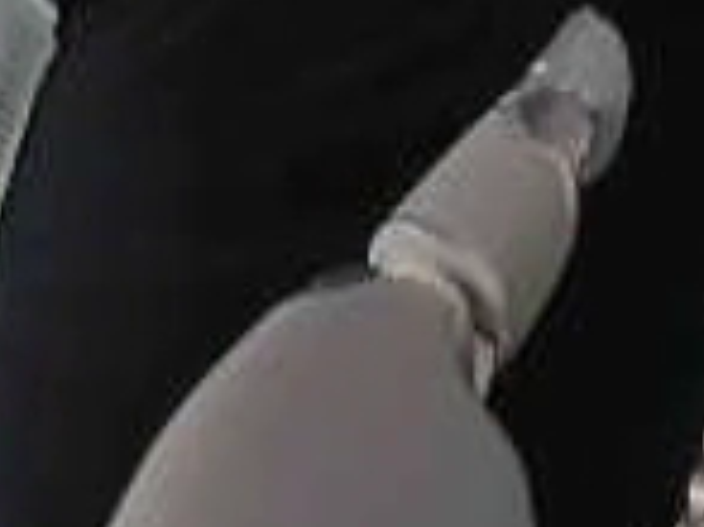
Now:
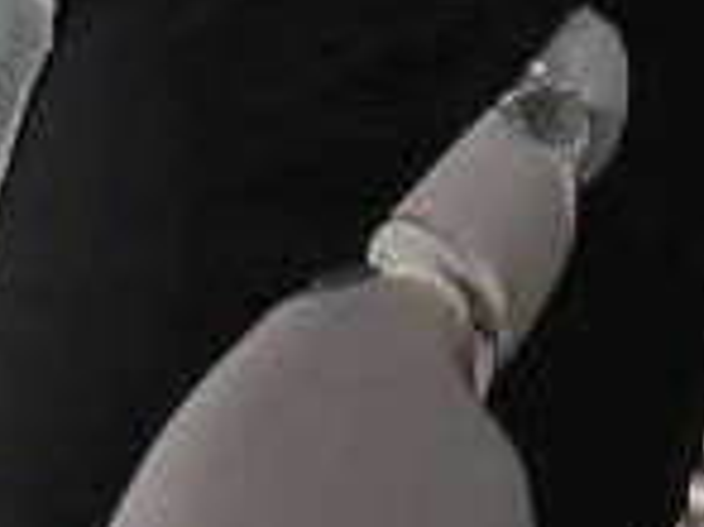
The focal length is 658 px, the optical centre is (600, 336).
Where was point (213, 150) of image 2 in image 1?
[215, 155]
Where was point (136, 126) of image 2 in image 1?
[138, 133]
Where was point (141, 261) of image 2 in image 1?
[144, 265]
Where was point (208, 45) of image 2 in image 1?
[209, 51]
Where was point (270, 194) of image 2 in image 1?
[272, 197]
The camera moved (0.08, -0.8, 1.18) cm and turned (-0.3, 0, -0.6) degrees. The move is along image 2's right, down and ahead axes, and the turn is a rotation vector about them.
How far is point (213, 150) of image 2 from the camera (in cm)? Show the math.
Same point in image 1: (215, 155)
Lens distortion: too large to triangulate
Depth by eye ≈ 110.0 cm
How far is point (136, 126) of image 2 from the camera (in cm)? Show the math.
Same point in image 1: (138, 133)
Lens distortion: too large to triangulate
Depth by eye ≈ 121.6 cm
